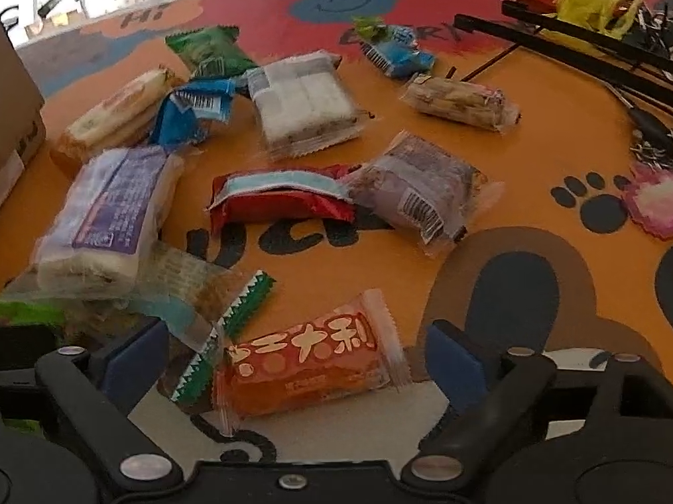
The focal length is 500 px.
If something struck the long purple bread pack at (109,220) on its left as seen in the photo, would the long purple bread pack at (109,220) move toward the middle or the edge of the frame? -> the middle
To keep a tool well away from the long purple bread pack at (109,220), on which side of the orange-red snack packet at (305,358) should it wait, right or left in the image? -> right
